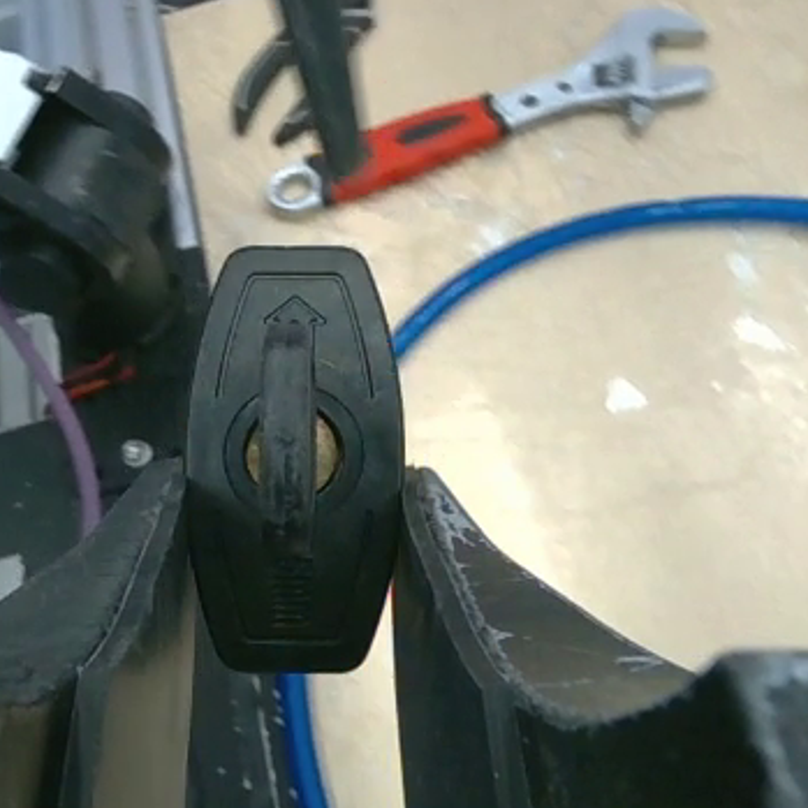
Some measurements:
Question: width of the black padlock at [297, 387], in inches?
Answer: Around 1.1 inches across.

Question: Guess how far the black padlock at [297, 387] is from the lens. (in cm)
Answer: Roughly 12.6 centimetres from the viewpoint.

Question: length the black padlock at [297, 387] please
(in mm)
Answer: About 56 millimetres.

